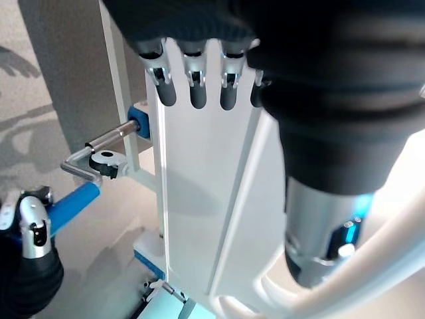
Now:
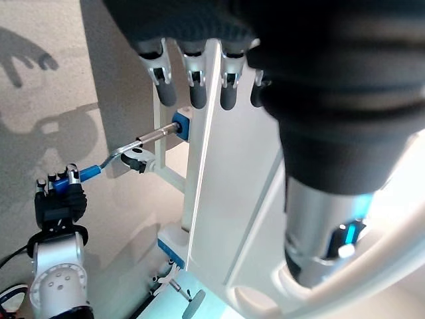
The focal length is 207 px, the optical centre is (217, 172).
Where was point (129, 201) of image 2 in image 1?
[107, 208]
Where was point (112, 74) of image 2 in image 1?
[65, 70]
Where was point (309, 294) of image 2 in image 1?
[295, 301]
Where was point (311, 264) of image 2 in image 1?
on the gripper
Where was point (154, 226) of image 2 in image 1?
[139, 231]
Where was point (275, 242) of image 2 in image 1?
[254, 249]
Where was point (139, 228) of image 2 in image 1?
[121, 235]
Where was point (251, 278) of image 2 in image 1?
[234, 287]
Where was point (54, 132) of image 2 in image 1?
[3, 141]
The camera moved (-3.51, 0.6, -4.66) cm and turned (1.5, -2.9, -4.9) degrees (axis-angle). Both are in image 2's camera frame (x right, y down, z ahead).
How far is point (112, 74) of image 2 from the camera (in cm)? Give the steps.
Same point in image 1: (65, 70)
Lens distortion: small
Corrected for the turn = (65, 70) rotated by (-1.5, 2.9, 4.9) degrees = (91, 68)
Disparity in x = 91 − 112 = -21 px
Pixels from centre = 91 − 217 = -126 px
Depth = (focal length × move right − pixels from centre × move ahead) ÷ disparity = (207 × (-3.51) − (-126) × (-4.66)) ÷ (-21) = (-726.57 − 587.16) ÷ (-21) = -1313.73 ÷ (-21) = 62.6 cm
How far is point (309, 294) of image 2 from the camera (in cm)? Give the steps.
Same point in image 1: (295, 301)
Lens distortion: small
Corrected for the turn = (295, 301) rotated by (-1.5, 2.9, 4.9) degrees = (297, 318)
Disparity in y = 318 − 294 = 24 px
Pixels from centre = 318 − 172 = 146 px
Depth = (focal length × move down − pixels from centre × move ahead) ÷ disparity = (207 × 0.6 − 146 × (-4.66)) ÷ 24 = (124.2 − (-680.36)) ÷ 24 = 804.56 ÷ 24 = 33.5 cm
